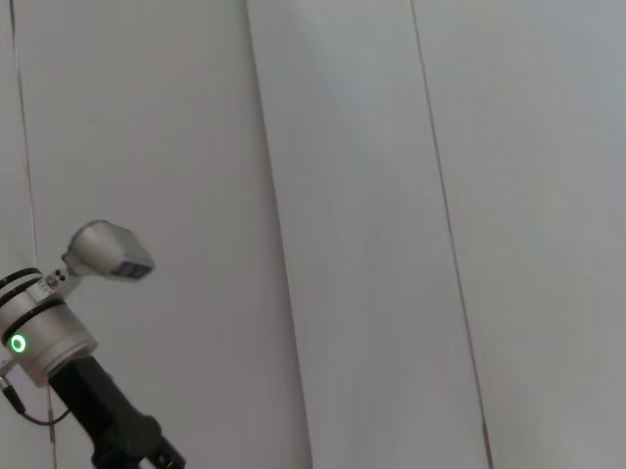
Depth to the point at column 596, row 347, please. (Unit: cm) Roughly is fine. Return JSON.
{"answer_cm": 48}
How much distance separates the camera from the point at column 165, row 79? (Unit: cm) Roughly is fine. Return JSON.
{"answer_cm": 92}
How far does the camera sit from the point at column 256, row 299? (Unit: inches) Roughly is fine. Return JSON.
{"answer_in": 40}
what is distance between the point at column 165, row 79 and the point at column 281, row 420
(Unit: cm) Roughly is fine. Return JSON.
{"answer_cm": 59}
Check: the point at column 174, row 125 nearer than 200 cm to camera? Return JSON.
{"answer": true}
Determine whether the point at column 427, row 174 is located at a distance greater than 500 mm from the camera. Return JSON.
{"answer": true}
